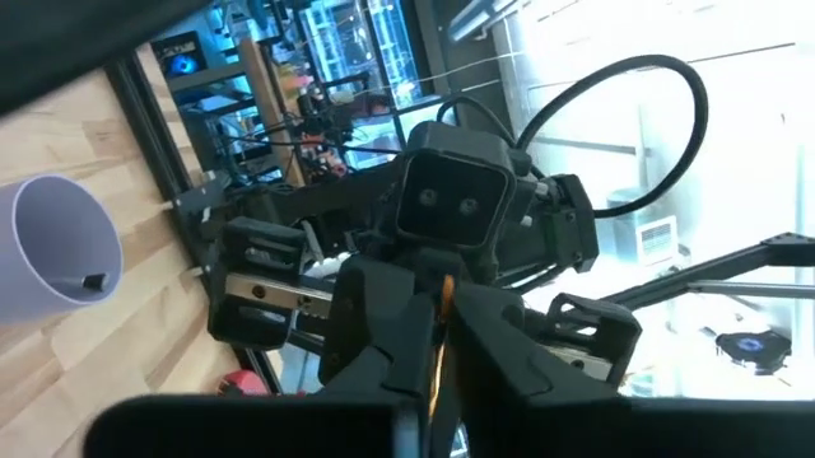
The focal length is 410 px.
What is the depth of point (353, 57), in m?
3.85
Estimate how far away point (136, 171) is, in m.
0.56
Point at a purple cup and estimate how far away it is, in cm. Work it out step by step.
Position in the image: (60, 247)
Edges: (61, 177), (61, 312)
Span in pixels = 312 - 177 = 135 px
Real span ~ 7.8 cm
Depth = focal length * real span / span in pixels = 410 * 7.8 / 135 = 23.7 cm
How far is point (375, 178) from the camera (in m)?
0.59
